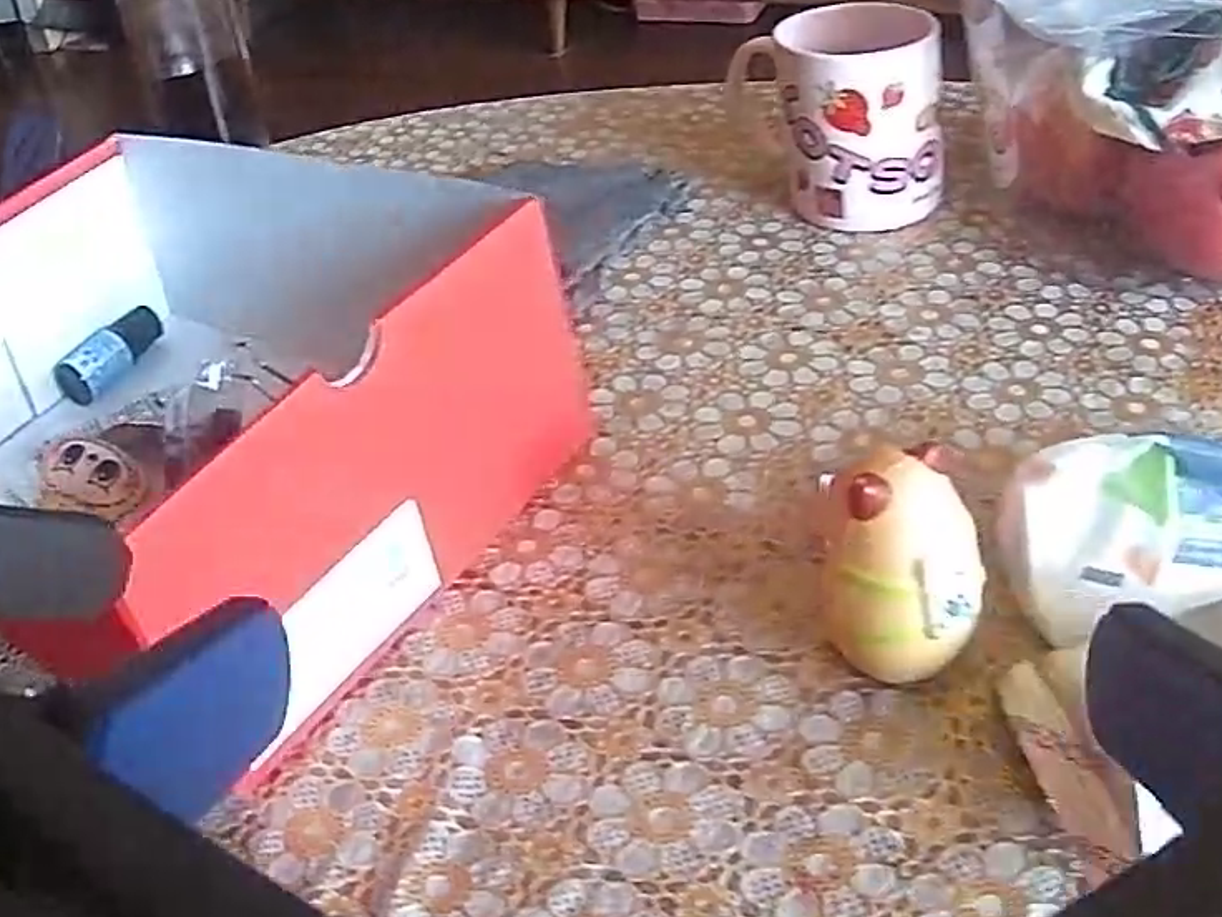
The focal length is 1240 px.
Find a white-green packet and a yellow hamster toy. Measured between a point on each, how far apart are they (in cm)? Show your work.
White-green packet: pixel (1187, 537), depth ≈ 35.0 cm
Yellow hamster toy: pixel (900, 562), depth ≈ 33.4 cm
Offset in the image plane ≈ 9.2 cm
Depth offset = 35.0 - 33.4 = 1.6 cm
Straight-line distance = √(offset in the image plane² + depth offset²) = √(9.2² + 1.6²) = 9.3 cm
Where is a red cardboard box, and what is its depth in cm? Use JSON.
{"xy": [357, 421], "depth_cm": 37.2}
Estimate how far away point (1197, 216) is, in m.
0.511
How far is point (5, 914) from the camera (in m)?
0.054
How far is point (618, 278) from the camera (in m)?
0.594
